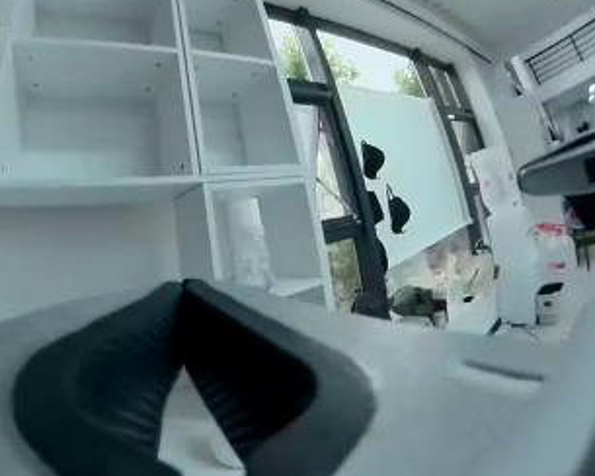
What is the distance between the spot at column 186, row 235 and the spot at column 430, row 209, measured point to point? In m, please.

2.25 m

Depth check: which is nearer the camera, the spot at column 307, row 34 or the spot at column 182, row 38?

the spot at column 182, row 38

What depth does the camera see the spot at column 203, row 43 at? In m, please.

0.85 m

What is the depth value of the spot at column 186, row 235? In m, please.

0.67 m

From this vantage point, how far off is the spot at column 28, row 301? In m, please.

0.55 m

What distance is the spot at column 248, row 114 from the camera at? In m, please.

0.85 m

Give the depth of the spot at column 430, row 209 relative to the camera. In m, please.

2.49 m

